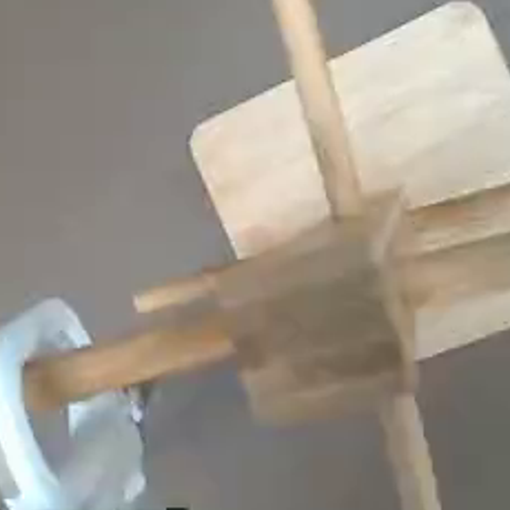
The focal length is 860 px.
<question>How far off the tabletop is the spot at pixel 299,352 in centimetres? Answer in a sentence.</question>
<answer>It's 33.6 cm up.</answer>
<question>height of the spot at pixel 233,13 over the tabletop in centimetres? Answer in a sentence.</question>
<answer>It's 0.0 cm up.</answer>
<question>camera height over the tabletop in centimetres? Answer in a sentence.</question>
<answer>It's 46.4 cm up.</answer>
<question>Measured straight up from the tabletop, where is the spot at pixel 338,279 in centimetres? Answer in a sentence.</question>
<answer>Its height is 33.6 cm.</answer>
